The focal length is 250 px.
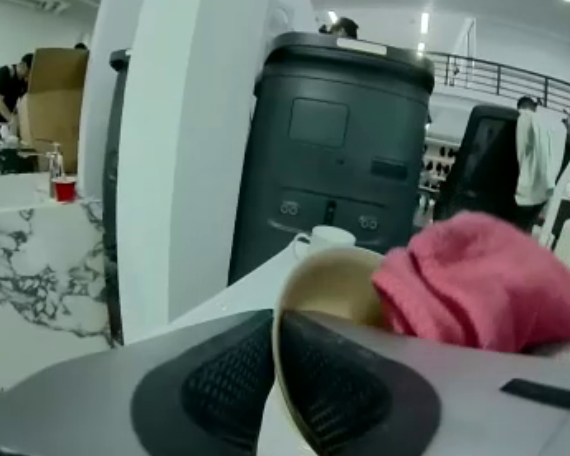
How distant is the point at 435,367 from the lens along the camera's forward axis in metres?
0.062

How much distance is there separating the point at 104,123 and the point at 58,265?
0.950 m

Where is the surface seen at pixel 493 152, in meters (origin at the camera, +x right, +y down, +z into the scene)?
(0.749, -0.244, 0.723)

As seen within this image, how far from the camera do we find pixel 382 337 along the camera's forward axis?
87 mm

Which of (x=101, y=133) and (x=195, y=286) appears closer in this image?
(x=195, y=286)

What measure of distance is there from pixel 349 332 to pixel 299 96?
0.688m

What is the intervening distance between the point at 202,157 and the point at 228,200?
0.545ft

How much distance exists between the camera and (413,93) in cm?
62.3

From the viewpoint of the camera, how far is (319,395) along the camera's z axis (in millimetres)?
92

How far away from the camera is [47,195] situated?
0.627 metres

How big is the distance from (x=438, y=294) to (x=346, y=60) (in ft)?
2.270

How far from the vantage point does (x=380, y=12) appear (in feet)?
13.337

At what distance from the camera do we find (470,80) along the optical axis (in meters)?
4.430

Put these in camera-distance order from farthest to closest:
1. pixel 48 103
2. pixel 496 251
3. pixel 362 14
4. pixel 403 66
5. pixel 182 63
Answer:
pixel 362 14, pixel 48 103, pixel 403 66, pixel 182 63, pixel 496 251

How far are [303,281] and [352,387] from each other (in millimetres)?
63

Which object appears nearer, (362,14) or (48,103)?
(48,103)

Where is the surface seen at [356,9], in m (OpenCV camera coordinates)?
(1.622, -4.695, 4.108)

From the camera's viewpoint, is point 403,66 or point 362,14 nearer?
point 403,66

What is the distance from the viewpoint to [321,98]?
63.7cm

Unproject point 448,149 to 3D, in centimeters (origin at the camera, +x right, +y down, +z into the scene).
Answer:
(330.2, -148.4, 435.8)

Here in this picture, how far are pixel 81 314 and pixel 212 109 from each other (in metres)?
0.751

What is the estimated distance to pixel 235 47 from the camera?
0.476 metres

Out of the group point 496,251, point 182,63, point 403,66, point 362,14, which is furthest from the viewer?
point 362,14
